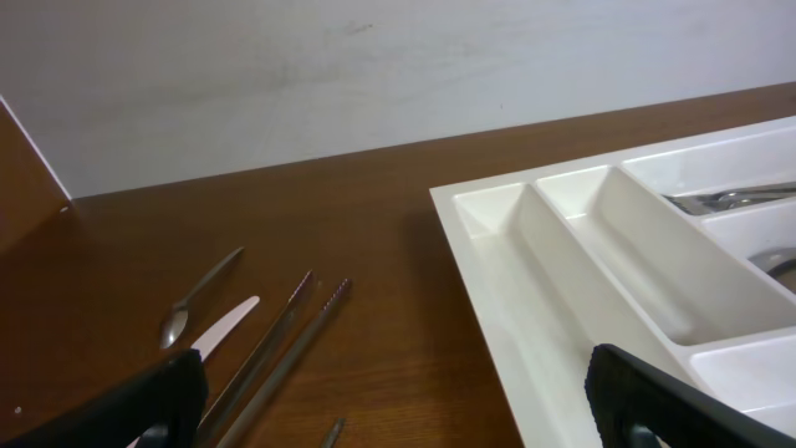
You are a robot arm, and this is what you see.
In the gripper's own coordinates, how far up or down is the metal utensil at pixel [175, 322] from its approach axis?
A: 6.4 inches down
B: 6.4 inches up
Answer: A: 6.4 inches down
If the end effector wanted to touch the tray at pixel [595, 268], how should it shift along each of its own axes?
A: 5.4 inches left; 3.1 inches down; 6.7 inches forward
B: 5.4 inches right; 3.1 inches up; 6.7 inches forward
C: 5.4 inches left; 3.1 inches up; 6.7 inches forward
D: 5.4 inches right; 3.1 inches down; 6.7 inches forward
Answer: D: 5.4 inches right; 3.1 inches down; 6.7 inches forward
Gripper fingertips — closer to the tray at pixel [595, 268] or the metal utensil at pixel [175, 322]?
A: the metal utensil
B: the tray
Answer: B: the tray
